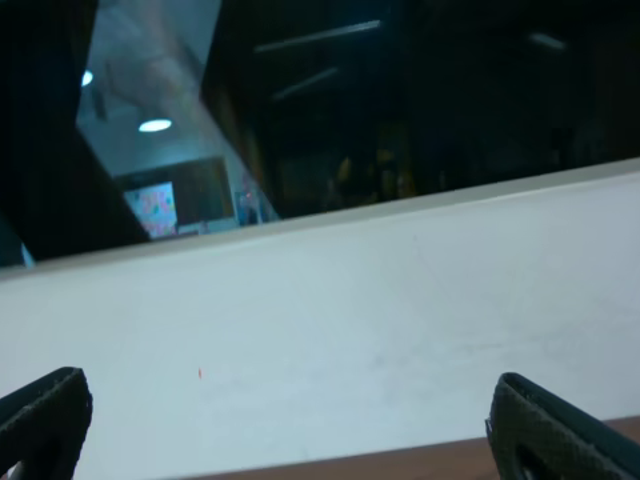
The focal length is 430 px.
[INFO] range to the spot at (x=514, y=255): 0.66 m
[INFO] white wall pixel: (x=391, y=307)
[INFO] camera-to-spot at (x=274, y=119) distance: 0.67 m
